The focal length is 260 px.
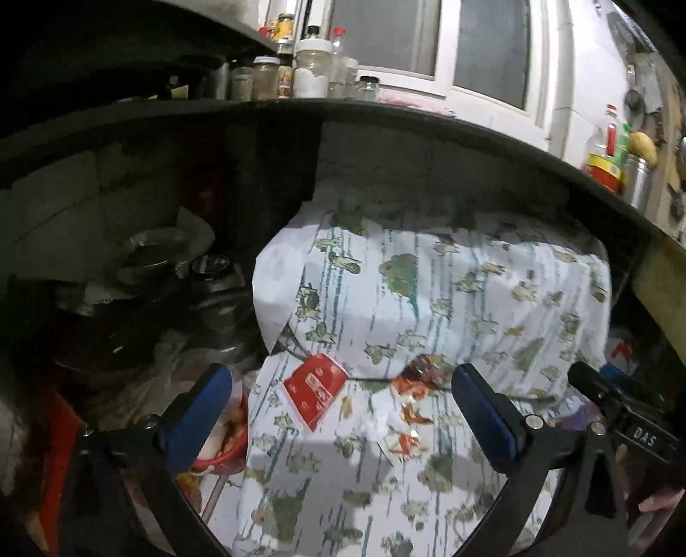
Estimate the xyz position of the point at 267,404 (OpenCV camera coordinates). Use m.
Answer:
(-0.130, 0.201, 0.413)

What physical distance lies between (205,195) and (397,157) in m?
0.499

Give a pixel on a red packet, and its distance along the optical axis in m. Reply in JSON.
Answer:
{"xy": [314, 388], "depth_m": 0.406}

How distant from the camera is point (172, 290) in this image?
42.8 cm

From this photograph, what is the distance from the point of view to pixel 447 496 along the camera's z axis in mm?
297

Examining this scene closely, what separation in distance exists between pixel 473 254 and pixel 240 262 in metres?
0.400

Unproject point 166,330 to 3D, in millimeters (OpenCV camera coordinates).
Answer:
(-394, 95, 492)

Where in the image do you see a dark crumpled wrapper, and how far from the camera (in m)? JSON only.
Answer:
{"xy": [424, 370], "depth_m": 0.422}

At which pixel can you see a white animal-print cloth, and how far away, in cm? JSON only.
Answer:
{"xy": [428, 471], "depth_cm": 33.7}

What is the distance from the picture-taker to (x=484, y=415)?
0.077 m

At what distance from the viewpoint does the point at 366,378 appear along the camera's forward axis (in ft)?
1.530

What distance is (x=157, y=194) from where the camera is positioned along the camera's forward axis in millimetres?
563

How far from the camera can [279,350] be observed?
520 millimetres

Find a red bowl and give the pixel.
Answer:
(224, 457)

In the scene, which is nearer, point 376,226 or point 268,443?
point 268,443

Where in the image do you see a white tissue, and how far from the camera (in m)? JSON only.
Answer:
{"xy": [383, 411], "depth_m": 0.401}

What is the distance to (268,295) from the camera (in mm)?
393

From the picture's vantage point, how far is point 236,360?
0.554m

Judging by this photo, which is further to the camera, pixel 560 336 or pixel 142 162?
pixel 142 162

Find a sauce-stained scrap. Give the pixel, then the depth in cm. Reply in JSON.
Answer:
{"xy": [403, 441], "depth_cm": 37.5}

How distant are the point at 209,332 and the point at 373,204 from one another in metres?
0.445

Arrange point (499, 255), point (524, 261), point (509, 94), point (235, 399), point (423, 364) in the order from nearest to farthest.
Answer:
point (524, 261)
point (499, 255)
point (423, 364)
point (235, 399)
point (509, 94)

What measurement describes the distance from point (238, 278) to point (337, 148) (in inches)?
16.87
